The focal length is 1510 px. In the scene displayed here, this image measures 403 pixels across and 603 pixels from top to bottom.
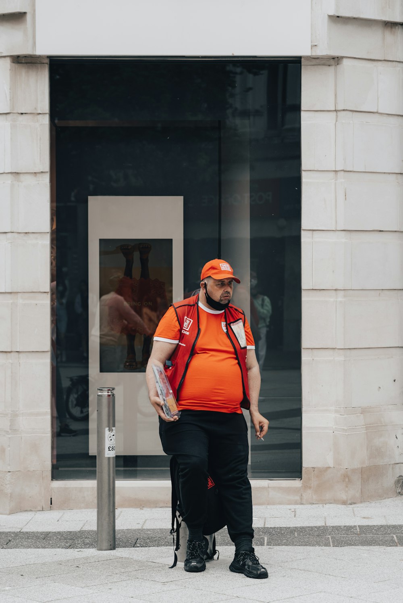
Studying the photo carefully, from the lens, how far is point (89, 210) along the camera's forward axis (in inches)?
555

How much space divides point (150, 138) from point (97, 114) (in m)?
0.55

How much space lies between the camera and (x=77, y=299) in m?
14.0

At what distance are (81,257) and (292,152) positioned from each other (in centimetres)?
218

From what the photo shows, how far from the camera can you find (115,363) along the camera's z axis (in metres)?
14.2

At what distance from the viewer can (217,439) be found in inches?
385

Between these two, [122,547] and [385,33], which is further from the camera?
[385,33]

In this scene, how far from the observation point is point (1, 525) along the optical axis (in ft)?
40.6

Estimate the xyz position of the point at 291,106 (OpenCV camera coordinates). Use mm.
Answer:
(822, -1789, 13882)

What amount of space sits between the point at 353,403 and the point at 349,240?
57.2 inches

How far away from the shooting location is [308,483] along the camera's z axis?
13323 mm

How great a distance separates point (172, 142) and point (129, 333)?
1828 millimetres

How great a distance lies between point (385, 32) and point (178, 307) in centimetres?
491

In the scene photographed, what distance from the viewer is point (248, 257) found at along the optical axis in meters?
14.1

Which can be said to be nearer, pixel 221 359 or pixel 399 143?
pixel 221 359

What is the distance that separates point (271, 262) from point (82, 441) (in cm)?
240

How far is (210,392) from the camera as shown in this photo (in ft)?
31.6

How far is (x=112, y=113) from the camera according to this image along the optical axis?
45.8 ft

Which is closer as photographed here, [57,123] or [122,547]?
[122,547]

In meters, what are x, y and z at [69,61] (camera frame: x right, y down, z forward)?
(-1.18, -2.15, 13.59)

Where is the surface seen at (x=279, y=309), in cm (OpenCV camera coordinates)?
(72, 7, 1399)
